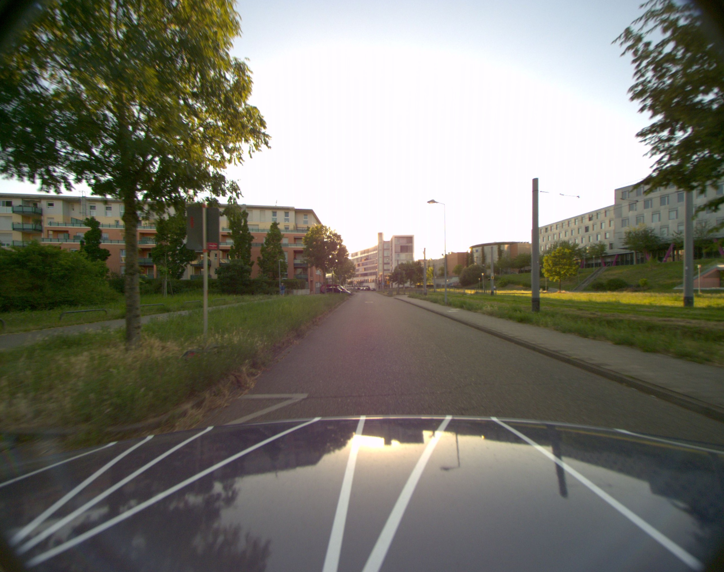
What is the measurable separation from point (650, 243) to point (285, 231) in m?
81.7

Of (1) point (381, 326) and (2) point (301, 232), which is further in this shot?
(2) point (301, 232)

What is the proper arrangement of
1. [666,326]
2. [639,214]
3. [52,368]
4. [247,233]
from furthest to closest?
[639,214] → [247,233] → [666,326] → [52,368]

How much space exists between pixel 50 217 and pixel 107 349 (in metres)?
62.2

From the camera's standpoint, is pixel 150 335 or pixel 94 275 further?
pixel 94 275

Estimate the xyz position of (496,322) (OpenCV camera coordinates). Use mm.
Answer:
(5490, 1384, 10463)

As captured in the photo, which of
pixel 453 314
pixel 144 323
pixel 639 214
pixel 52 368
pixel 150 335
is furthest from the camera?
pixel 639 214

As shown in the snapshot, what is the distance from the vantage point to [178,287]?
32.8 m

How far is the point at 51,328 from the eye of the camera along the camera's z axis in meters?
8.26

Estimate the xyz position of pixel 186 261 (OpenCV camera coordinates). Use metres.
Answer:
(-27.00, -4.23, 38.72)

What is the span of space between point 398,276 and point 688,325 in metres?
41.2

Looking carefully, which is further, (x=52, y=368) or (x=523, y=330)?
(x=523, y=330)

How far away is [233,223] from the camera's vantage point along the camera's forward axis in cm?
699

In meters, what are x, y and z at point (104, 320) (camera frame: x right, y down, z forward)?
(-10.09, 1.24, 9.90)

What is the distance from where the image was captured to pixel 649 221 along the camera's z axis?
63600mm

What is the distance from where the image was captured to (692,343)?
6925 mm

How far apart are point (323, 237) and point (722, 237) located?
87.3 feet

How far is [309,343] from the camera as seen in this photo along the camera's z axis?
7630mm

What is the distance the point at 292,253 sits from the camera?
4688 cm

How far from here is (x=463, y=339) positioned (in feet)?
25.9

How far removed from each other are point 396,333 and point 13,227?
228 ft

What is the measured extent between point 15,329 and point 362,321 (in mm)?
11700

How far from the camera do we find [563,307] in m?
14.4
